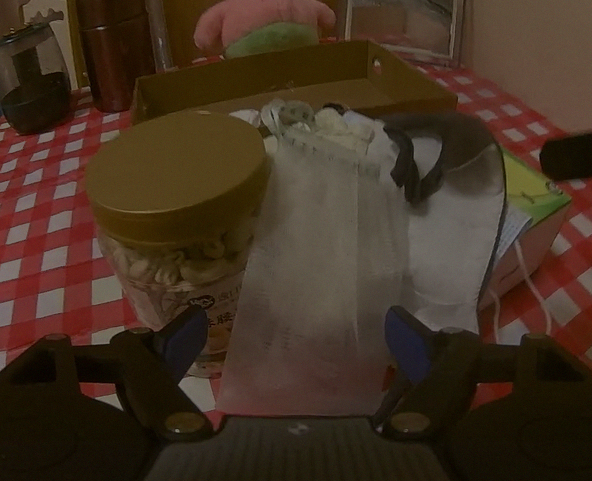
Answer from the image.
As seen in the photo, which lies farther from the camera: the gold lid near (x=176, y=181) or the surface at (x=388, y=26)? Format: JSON {"estimate": "surface at (x=388, y=26)"}
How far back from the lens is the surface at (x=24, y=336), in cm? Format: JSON {"estimate_cm": 24.5}
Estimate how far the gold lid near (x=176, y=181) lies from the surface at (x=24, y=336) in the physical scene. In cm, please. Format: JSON {"estimate_cm": 21.4}
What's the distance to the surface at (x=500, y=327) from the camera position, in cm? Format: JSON {"estimate_cm": 24.2}
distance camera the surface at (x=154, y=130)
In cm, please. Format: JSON {"estimate_cm": 19.4}
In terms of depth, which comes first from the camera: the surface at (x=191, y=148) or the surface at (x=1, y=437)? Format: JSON {"estimate": "surface at (x=1, y=437)"}
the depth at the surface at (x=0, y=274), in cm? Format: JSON {"estimate_cm": 29.0}
